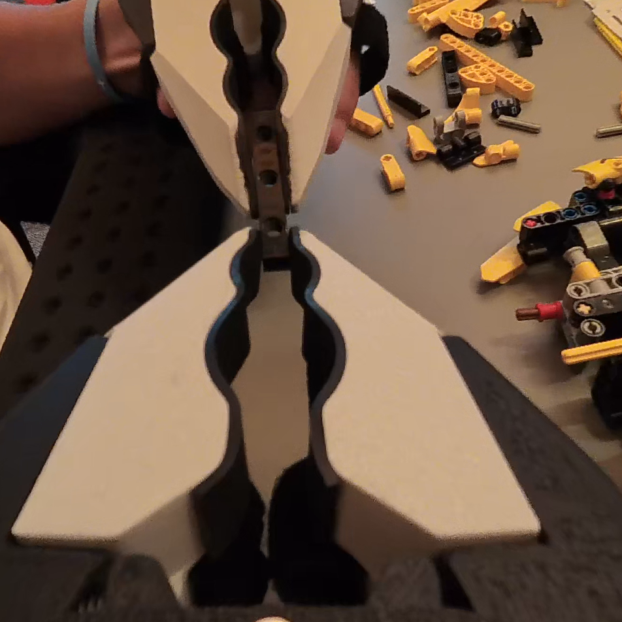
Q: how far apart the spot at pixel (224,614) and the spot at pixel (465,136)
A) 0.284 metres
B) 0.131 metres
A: A
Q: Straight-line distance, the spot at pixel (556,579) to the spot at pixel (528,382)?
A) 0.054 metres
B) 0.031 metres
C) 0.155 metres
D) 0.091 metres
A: C
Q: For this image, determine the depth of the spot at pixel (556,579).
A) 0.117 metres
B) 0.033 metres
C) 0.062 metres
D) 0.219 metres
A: C
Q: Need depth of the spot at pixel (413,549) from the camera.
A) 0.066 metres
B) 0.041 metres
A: A
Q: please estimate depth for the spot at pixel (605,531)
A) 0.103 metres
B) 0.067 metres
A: B
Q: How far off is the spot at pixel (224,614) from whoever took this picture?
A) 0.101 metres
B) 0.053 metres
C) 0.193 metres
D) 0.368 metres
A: B
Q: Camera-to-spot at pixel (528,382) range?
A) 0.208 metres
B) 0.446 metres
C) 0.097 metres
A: A
